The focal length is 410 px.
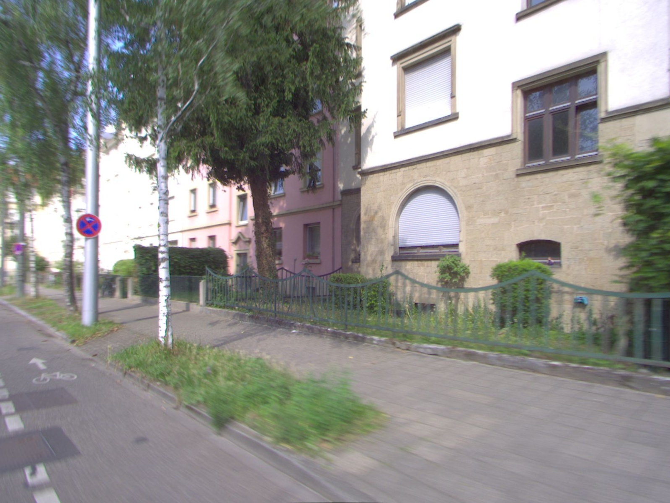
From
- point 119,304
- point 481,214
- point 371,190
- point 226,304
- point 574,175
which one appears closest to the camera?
point 574,175

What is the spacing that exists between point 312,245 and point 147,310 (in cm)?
791

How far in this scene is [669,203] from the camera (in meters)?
5.22

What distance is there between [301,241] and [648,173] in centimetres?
1485

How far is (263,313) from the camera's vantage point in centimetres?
1109

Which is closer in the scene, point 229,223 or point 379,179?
point 379,179

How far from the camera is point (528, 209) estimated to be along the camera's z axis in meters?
9.63

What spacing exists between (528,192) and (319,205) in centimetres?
992

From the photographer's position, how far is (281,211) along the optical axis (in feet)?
66.3

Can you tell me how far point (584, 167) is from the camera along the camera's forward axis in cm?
880

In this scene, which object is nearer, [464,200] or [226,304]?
[464,200]

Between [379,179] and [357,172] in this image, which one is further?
[357,172]

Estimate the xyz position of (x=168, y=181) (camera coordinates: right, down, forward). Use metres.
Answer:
(-2.78, -1.11, 6.86)

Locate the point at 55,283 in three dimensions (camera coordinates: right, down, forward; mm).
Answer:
(-21428, 2391, 31594)

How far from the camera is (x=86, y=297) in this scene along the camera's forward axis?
19842mm

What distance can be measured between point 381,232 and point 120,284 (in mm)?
13669

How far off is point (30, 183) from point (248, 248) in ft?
32.7

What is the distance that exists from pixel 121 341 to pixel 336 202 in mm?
10410

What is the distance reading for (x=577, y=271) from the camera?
8.82 meters

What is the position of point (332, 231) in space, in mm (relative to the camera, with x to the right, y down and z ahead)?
(-116, -813, 17596)

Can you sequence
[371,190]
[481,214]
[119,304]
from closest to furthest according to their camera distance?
[481,214] → [371,190] → [119,304]

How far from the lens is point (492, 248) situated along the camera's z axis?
403 inches

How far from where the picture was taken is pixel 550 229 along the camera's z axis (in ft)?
30.3
